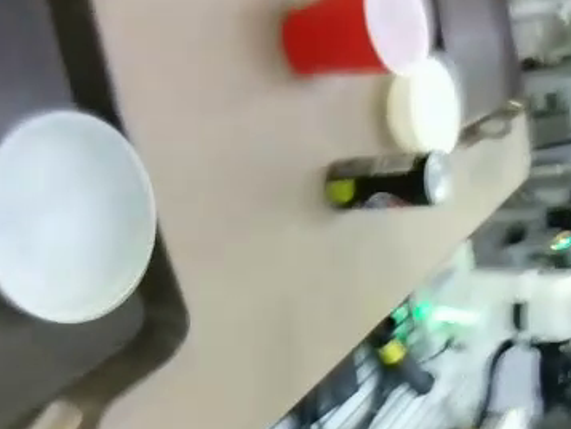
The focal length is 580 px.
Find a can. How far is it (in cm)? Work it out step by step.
Location: (395, 180)
Endpoints: (325, 184), (448, 178)
Size in the image = √((448 - 325)² + (184 - 178)²) = 123 px
Actual size ≈ 11.3 cm
Distance from the camera = focal length · actual size / size in the image = 580 · 11.3 / 123 = 53.3 cm
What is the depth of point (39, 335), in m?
0.328
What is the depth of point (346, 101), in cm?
55.3
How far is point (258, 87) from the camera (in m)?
0.458
